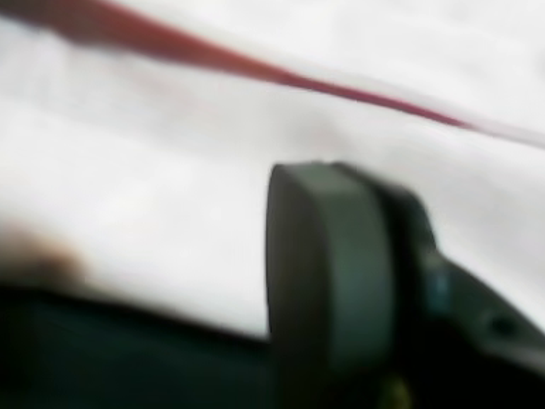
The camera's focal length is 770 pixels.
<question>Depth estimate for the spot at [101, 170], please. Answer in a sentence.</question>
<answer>It's roughly 16.7 centimeters from the lens.</answer>
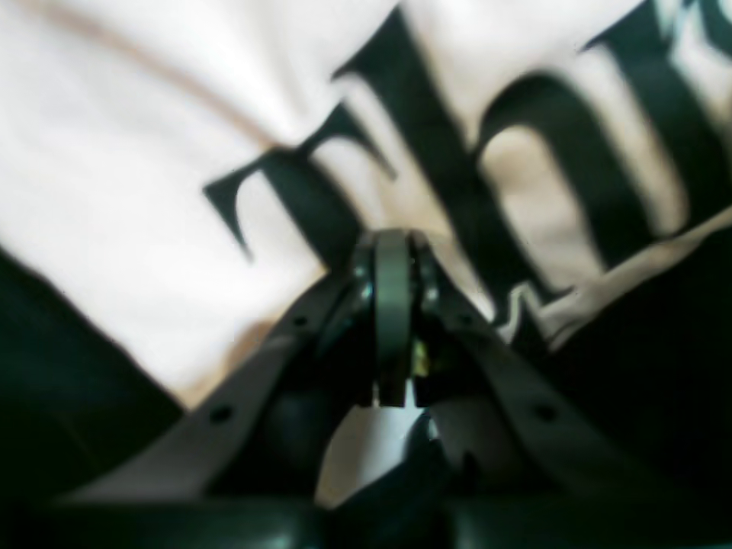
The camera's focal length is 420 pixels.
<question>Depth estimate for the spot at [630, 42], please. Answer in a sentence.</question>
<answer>It's roughly 11.8 centimeters from the lens.</answer>
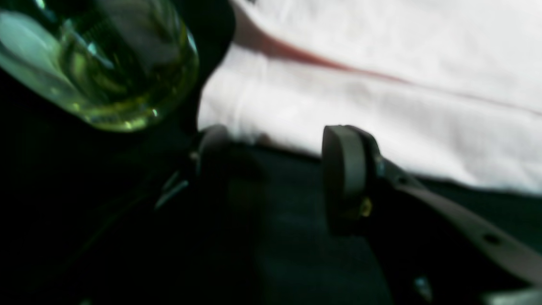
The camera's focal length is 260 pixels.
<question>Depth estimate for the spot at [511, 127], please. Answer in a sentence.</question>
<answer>It's roughly 13.8 centimeters from the lens.</answer>
